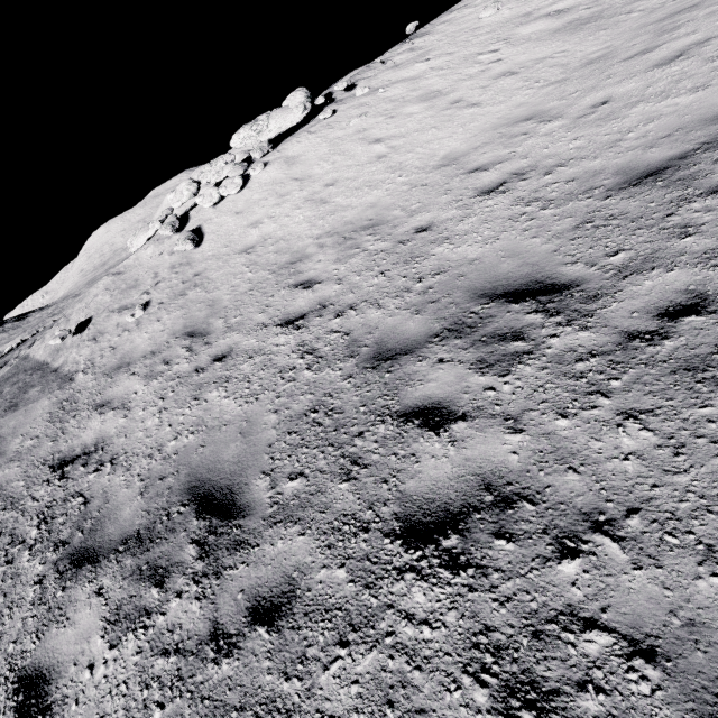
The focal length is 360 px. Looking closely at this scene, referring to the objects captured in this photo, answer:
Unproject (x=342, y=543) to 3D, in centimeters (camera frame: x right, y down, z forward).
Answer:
(-13, 145, 281)

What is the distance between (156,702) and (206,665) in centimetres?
42

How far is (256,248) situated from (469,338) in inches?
263

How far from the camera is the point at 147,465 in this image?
189 inches

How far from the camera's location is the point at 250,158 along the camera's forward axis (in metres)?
14.2

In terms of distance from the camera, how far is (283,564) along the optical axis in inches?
114

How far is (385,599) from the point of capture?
94.2 inches

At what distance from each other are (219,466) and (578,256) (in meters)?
4.80

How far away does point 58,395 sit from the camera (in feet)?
23.7

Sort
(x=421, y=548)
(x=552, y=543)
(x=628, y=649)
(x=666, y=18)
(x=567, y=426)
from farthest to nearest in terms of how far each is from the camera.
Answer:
(x=666, y=18), (x=567, y=426), (x=421, y=548), (x=552, y=543), (x=628, y=649)

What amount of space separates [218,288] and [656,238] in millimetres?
7620

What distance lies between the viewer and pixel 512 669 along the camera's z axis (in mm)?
1894

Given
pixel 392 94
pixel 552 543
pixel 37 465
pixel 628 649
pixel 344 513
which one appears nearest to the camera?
pixel 628 649

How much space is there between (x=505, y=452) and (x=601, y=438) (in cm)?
66

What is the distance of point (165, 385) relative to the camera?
6.02m

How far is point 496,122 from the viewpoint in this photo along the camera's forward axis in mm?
8258

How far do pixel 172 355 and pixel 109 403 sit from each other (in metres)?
1.30

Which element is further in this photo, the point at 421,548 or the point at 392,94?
the point at 392,94

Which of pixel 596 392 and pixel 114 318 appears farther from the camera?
pixel 114 318

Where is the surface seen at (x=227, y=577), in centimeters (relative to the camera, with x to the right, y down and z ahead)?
(-111, 184, 303)

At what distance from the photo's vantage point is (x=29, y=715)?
289cm

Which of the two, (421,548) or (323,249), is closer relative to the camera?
(421,548)

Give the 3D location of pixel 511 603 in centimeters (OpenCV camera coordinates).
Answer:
(89, 143, 210)
